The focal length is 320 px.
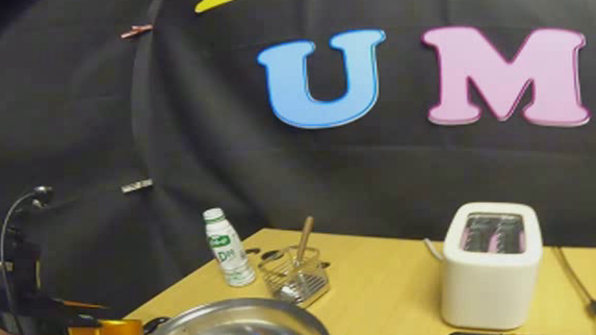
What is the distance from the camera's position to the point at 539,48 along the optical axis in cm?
46.9

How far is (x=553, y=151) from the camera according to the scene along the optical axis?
49.4cm

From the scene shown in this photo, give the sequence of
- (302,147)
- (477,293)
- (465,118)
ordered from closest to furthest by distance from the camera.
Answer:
(477,293), (465,118), (302,147)

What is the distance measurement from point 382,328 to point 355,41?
70.7cm

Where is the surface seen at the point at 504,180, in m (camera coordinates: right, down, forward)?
(0.436, 0.016, 0.571)

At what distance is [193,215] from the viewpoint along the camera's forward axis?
3.419 feet

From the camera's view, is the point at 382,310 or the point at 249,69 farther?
the point at 249,69

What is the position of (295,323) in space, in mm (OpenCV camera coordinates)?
(-15, 217, 356)

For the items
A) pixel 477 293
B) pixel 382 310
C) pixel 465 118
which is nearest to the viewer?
pixel 477 293

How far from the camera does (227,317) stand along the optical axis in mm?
400

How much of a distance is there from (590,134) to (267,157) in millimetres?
866

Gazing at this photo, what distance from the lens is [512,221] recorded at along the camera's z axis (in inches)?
14.98

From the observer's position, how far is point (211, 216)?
611 mm

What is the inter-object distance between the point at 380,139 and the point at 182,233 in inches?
30.35

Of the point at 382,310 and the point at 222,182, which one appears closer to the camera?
the point at 382,310

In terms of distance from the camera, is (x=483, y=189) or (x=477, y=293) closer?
(x=477, y=293)

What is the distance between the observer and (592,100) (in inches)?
16.51

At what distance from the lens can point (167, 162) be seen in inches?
39.25

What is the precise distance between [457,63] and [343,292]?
576mm

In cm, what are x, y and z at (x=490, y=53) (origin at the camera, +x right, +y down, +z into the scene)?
(36.5, -30.4, 53.7)

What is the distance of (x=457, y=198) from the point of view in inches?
25.34

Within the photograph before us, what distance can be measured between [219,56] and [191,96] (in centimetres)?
15.9

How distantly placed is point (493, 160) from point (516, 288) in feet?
1.319
